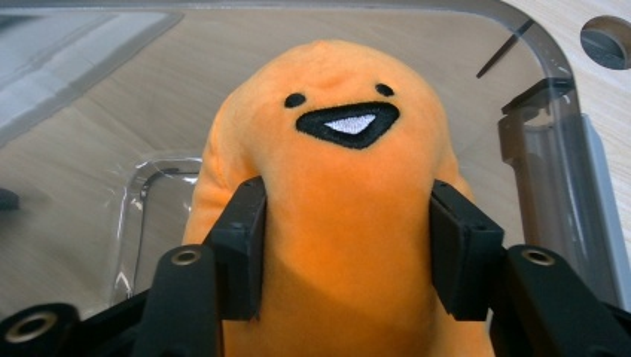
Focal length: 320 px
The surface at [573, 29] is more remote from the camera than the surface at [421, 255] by 17.2 cm.
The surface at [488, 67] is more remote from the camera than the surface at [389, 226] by 16.6 cm.
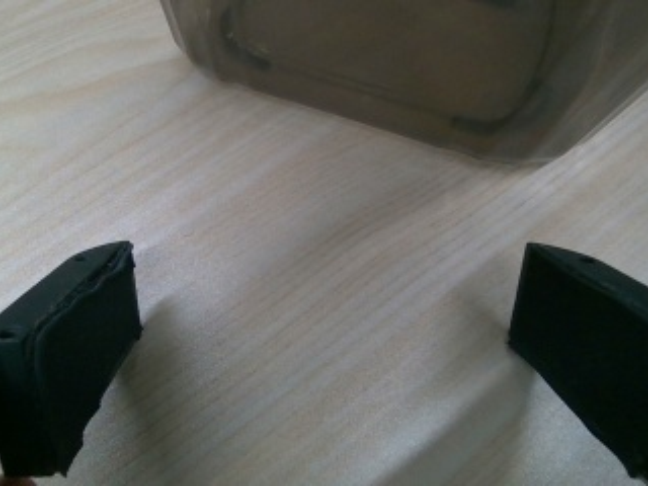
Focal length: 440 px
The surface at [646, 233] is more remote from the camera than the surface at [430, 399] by 2.4 cm.
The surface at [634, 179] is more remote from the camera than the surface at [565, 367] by 5.1 cm.
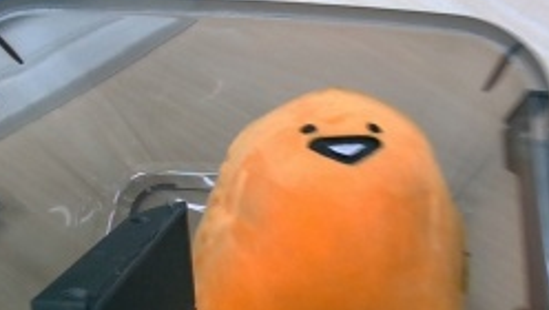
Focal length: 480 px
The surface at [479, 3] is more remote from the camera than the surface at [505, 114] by 17.2 cm.
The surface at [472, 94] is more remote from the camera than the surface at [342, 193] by 3.2 cm.
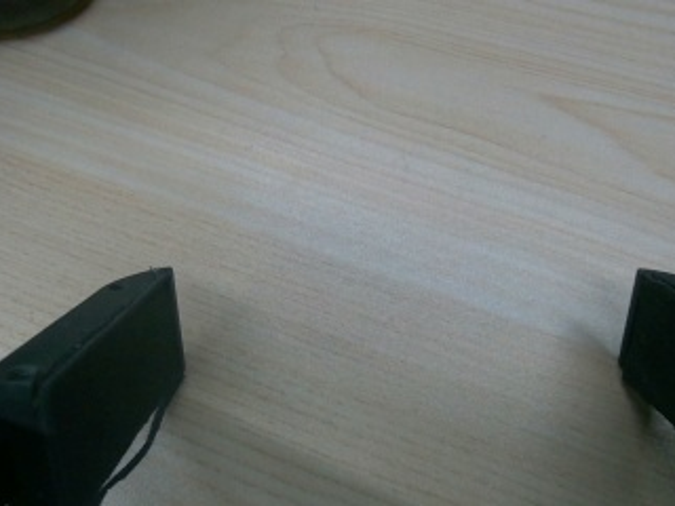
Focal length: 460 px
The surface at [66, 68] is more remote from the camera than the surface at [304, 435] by 5.2 cm.
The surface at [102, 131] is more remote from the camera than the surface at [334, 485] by 4.4 cm.
